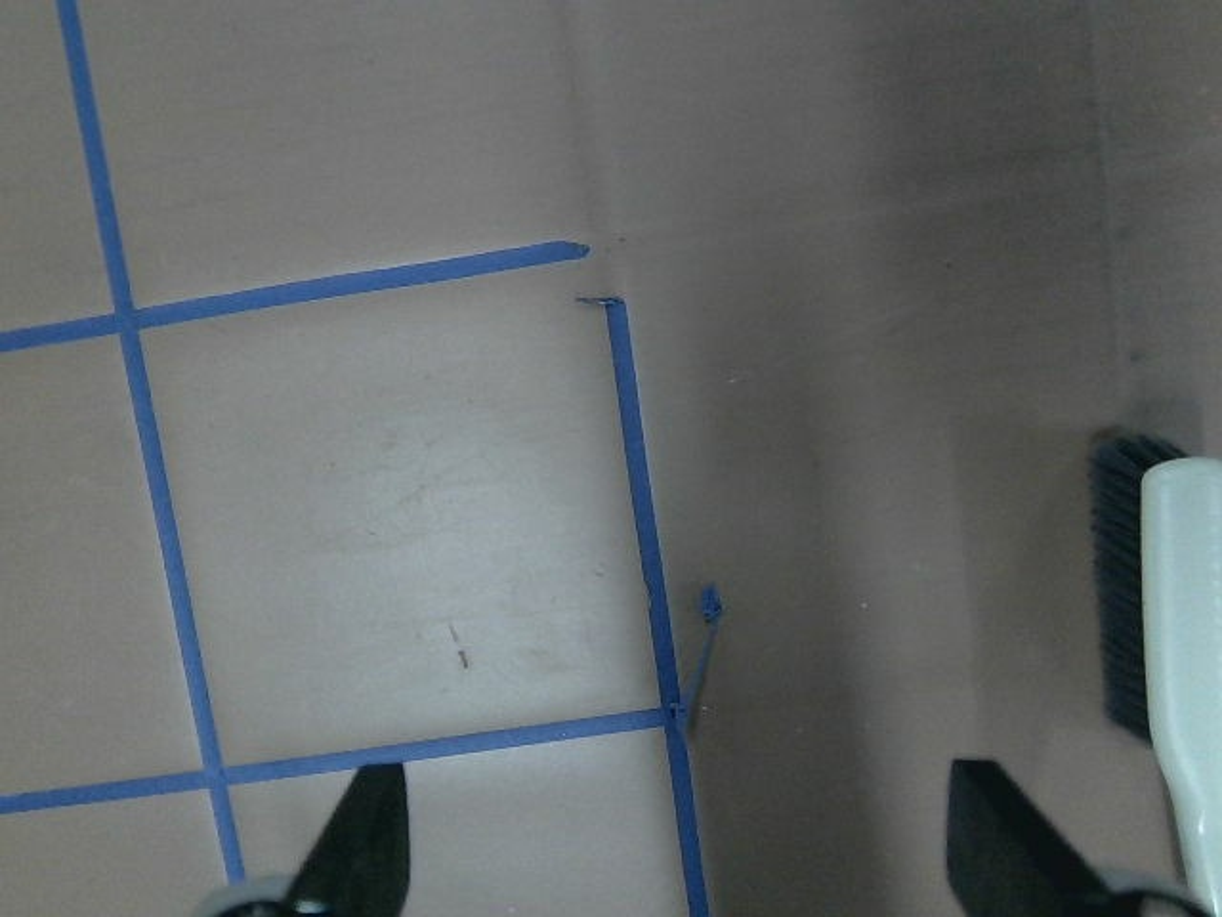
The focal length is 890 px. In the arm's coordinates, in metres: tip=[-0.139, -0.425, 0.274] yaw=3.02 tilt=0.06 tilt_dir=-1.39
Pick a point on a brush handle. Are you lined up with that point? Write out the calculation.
Brush handle: at (1180, 491)
Spot straight below the gripper: (655, 542)
Error right in the picture ≈ 0.225 m
Error up in the picture ≈ 0.027 m
Picture right, in the arm's axes = (cos(yaw), sin(yaw)) = (cos(3.02), sin(3.02)) = (-0.993, 0.121)
Picture up, in the arm's axes = (-sin(yaw), cos(yaw)) = (-0.121, -0.993)
Move = error right * picture right + error up * picture up = 0.225 * (-0.993, 0.121) + 0.027 * (-0.121, -0.993) = (-0.227, 0.000) m
Goal = tip + move = (-0.139, -0.425) + (-0.227, 0.000) = (-0.366, -0.425) m
Distance to move = sqrt((-0.227)^2 + 0.000^2) = 0.227 m
Lined up (within 0.02 m)? 0.227 >= 0.02, so no
